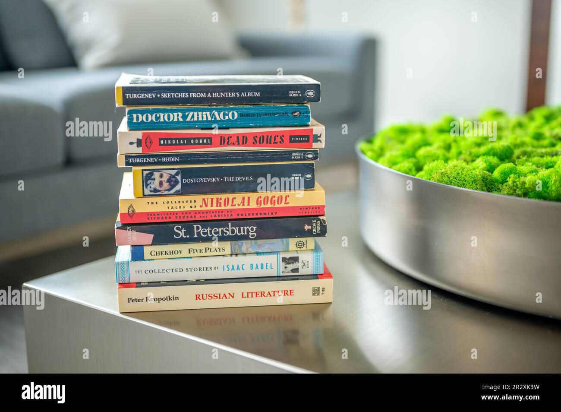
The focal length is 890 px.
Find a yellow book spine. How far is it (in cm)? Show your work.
Location: (222, 206)
Edge pixels: (119, 211), (324, 202)
Apparent size = sqrt((324 - 119)^2 + (211 - 202)^2) = 205 px
Physical size: about 20.5 cm
Depth = focal length * physical size / apparent size = 890 * 20.5 / 205 = 89.0 cm
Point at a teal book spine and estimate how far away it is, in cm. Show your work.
Location: (216, 117)
Edge pixels: (127, 119), (310, 115)
Apparent size = sqrt((310 - 127)^2 + (119 - 115)^2) = 183 px
Physical size: about 18.0 cm
Depth = focal length * physical size / apparent size = 890 * 18.0 / 183 = 87.5 cm
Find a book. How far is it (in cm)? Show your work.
Location: (226, 293)
Edge pixels: (119, 298), (332, 286)
Apparent size = sqrt((332 - 119)^2 + (298 - 286)^2) = 213 px
Physical size: about 21.5 cm
Depth = focal length * physical size / apparent size = 890 * 21.5 / 213 = 89.8 cm
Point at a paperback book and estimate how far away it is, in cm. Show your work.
Location: (221, 229)
Edge pixels: (115, 234), (325, 226)
Apparent size = sqrt((325 - 115)^2 + (234 - 226)^2) = 210 px
Physical size: about 21.0 cm
Depth = focal length * physical size / apparent size = 890 * 21.0 / 210 = 89.0 cm
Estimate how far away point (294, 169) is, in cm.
89.0
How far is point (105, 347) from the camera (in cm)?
88.1
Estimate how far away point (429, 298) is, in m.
0.921
